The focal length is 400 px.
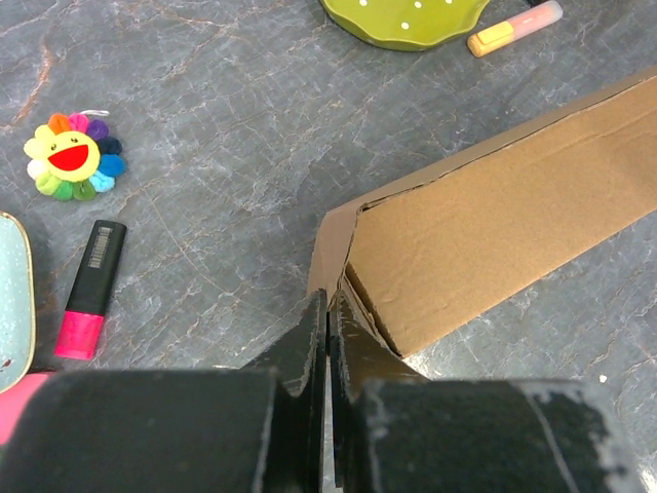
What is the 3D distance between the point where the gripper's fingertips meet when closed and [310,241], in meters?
0.200

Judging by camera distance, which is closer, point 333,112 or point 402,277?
point 402,277

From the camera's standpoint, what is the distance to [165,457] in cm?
3.1

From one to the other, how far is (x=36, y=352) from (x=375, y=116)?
1.121 ft

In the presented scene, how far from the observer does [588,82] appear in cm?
42.7

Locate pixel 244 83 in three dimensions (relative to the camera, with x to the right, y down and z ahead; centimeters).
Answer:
(-8.2, -15.1, 36.8)

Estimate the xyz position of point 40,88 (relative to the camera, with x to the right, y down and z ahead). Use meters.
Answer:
(-0.251, -0.136, 0.340)

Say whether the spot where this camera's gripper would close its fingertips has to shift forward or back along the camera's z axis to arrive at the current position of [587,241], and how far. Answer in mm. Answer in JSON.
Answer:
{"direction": "forward", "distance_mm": 25}

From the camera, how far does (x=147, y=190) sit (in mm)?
335

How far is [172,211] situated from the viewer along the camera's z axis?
0.335m

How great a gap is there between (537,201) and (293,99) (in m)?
0.260

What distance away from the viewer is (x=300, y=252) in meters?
0.344

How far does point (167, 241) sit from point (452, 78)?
313 millimetres

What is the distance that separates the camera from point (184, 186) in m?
0.341

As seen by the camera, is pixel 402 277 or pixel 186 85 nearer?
pixel 402 277

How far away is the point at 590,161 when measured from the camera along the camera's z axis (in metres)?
0.185

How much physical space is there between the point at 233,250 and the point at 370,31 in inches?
9.77

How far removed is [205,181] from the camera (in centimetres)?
34.4

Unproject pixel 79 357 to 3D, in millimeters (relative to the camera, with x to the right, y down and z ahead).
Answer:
(-185, 80, 290)

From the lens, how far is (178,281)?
0.324 meters

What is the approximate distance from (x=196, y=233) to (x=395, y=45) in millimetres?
258

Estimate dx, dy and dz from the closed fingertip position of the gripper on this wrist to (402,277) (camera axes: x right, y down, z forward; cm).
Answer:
(3.0, -0.6, 1.4)

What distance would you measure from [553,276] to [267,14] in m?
0.370

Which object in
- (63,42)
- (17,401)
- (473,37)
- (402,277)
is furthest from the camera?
(473,37)

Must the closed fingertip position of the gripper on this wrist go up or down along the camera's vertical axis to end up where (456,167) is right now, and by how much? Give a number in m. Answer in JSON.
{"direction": "up", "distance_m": 0.054}

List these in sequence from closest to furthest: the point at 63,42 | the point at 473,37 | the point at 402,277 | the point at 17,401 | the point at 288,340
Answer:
the point at 288,340, the point at 402,277, the point at 17,401, the point at 63,42, the point at 473,37
